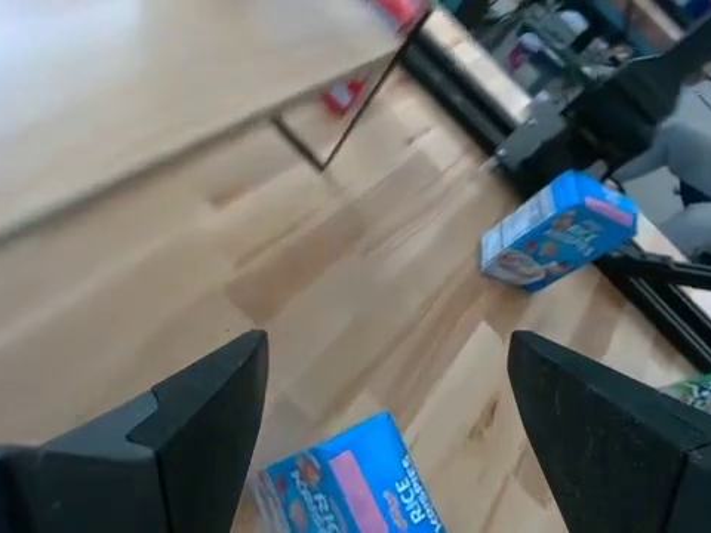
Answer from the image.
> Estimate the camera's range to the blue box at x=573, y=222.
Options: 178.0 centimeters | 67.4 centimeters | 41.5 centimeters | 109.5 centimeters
41.5 centimeters
